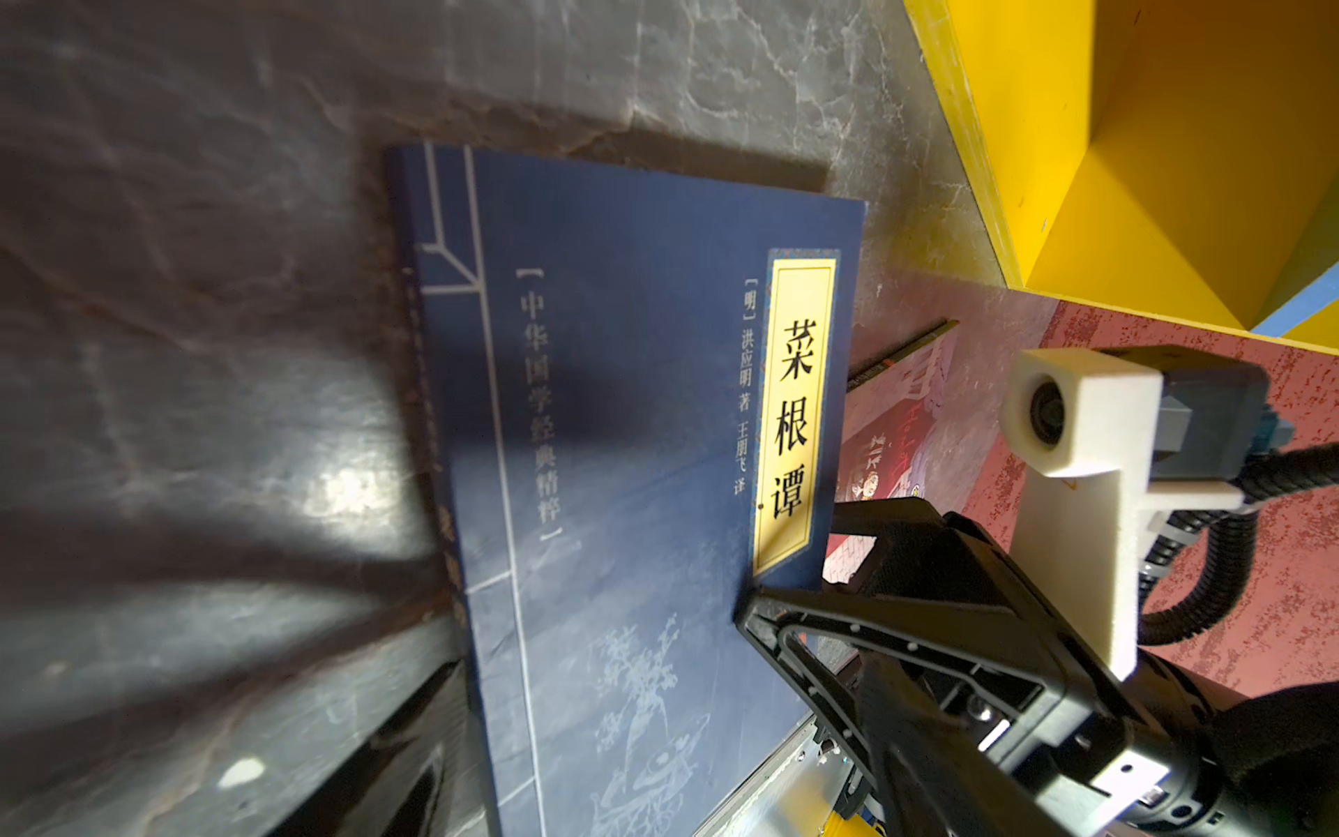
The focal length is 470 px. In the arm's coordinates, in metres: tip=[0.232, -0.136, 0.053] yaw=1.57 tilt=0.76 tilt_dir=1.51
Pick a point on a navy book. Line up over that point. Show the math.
Navy book: at (630, 312)
Spot straight below the gripper: (592, 616)
Offset right in the picture: about 0.021 m
Offset up in the picture: about 0.060 m
Picture right, in the arm's axes = (cos(yaw), sin(yaw)) = (cos(1.57), sin(1.57)) = (0.001, 1.000)
Picture up, in the arm's axes = (-sin(yaw), cos(yaw)) = (-1.000, 0.001)
Move = offset right * picture right + offset up * picture up = 0.021 * (0.001, 1.000) + 0.060 * (-1.000, 0.001) = (-0.060, 0.021) m
New position = tip + move = (0.232, -0.136) + (-0.060, 0.021) = (0.172, -0.115) m
Distance to move = sqrt((-0.060)^2 + 0.021^2) = 0.064 m
Already lined up (within 0.02 m)? 0.064 >= 0.02, so no
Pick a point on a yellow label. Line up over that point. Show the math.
Yellow label: at (802, 277)
Spot straight below the gripper: (592, 616)
Offset right in the picture: about 0.081 m
Offset up in the picture: about 0.057 m
Picture right, in the arm's axes = (cos(yaw), sin(yaw)) = (cos(1.57), sin(1.57)) = (0.001, 1.000)
Picture up, in the arm's axes = (-sin(yaw), cos(yaw)) = (-1.000, 0.001)
Move = offset right * picture right + offset up * picture up = 0.081 * (0.001, 1.000) + 0.057 * (-1.000, 0.001) = (-0.057, 0.081) m
New position = tip + move = (0.232, -0.136) + (-0.057, 0.081) = (0.175, -0.055) m
Distance to move = sqrt((-0.057)^2 + 0.081^2) = 0.099 m
Already lined up (within 0.02 m)? 0.099 >= 0.02, so no
